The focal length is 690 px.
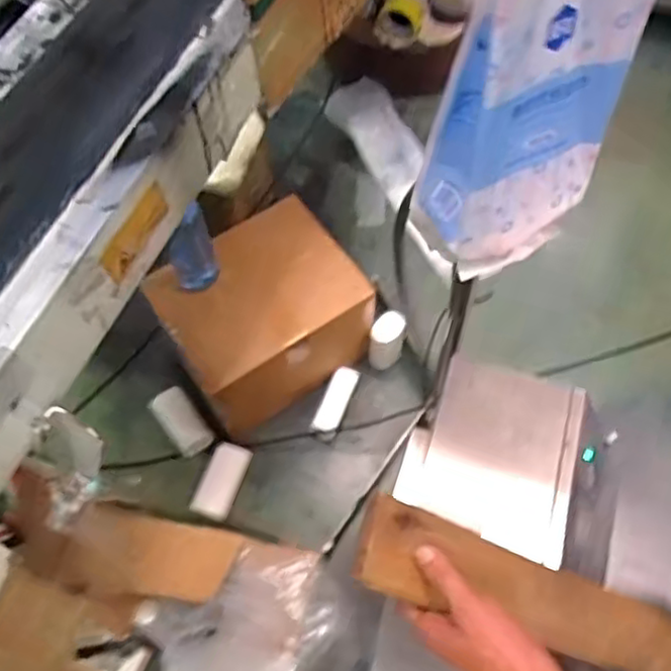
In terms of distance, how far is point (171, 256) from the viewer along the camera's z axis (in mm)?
1154

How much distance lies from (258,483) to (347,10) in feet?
2.685

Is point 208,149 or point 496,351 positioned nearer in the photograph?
point 208,149

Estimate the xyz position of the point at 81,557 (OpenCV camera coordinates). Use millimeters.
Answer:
(-343, 299, 926)

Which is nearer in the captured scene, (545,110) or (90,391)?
(545,110)

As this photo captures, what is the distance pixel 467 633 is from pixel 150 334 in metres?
1.106

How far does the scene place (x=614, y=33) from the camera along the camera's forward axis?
497mm

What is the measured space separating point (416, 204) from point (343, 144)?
107.8 cm

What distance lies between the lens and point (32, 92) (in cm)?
68.1

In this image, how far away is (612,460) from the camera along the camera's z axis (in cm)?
125.6

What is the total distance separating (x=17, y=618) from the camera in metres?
0.638

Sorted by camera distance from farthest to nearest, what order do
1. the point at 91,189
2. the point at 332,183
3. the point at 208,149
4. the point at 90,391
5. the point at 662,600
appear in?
the point at 332,183
the point at 90,391
the point at 662,600
the point at 208,149
the point at 91,189

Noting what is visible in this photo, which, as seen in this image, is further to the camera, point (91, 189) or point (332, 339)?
point (332, 339)

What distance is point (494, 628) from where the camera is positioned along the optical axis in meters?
0.506

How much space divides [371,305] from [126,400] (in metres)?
0.557

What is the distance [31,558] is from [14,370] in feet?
1.477

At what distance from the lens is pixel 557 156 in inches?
22.34

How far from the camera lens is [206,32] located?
715 millimetres

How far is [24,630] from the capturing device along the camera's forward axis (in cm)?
65.2

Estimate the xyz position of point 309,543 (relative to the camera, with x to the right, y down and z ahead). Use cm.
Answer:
(-4.7, 37.9, 125.3)

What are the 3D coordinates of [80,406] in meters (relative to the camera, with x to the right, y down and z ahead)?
(-0.509, 0.142, 1.369)

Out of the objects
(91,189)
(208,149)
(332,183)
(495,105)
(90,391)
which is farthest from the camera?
(332,183)

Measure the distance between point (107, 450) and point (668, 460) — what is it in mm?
1069
